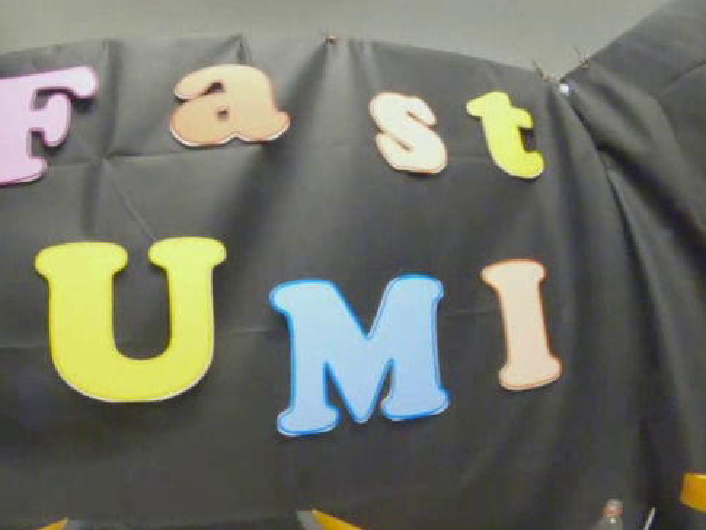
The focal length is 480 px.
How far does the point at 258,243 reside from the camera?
0.89 meters

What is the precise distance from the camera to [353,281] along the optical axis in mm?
926

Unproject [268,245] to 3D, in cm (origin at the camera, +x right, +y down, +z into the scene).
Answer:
(-16.3, -4.4, 89.6)

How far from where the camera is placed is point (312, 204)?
945 millimetres

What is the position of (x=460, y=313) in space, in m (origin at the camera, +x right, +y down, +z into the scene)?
(0.235, 0.109, 0.977)

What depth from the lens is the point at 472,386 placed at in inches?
37.12

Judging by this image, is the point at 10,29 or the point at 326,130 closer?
the point at 326,130

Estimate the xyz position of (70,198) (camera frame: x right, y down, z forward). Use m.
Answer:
(-0.551, -0.169, 0.801)

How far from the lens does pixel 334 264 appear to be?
3.026 feet

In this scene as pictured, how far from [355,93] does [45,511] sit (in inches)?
48.22

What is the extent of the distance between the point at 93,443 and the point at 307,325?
47.5 cm

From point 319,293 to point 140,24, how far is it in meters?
2.45

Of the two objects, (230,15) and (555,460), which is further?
(230,15)

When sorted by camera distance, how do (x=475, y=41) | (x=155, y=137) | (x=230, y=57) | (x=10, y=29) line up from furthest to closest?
(x=475, y=41)
(x=10, y=29)
(x=230, y=57)
(x=155, y=137)

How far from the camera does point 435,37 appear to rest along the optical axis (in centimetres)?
266.5

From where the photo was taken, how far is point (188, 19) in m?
2.31

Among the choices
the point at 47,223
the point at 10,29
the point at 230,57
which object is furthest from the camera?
the point at 10,29

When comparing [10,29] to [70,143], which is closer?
[70,143]

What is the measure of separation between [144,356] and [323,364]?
13.29 inches

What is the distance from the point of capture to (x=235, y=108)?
0.96m

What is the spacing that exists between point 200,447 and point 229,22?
104.54 inches

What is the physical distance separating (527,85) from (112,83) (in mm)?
1153

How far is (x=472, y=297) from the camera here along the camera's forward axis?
39.23 inches
